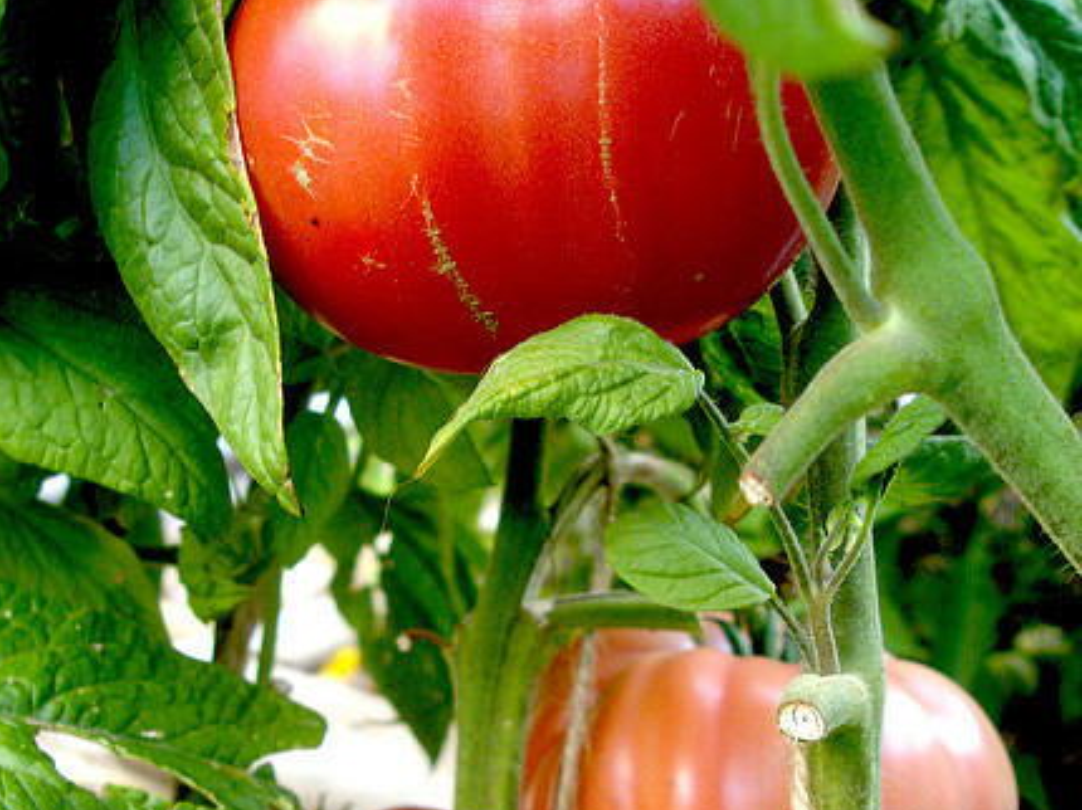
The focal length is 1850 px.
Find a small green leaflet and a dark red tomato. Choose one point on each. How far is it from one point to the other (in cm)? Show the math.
Small green leaflet: pixel (580, 381), depth: about 28.3 cm
Dark red tomato: pixel (504, 127), depth: about 30.8 cm
Difference in the image plane: about 4.5 cm
Depth difference = 30.8 - 28.3 = 2.5 cm
Straight-line distance = sqrt(difference in the image plane^2 + depth difference^2) = sqrt(4.5^2 + 2.5^2) = 5.1 cm
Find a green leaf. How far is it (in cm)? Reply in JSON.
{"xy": [189, 182], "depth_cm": 32.9}
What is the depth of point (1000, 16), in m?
0.381
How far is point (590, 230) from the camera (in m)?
0.312
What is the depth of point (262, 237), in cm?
32.7
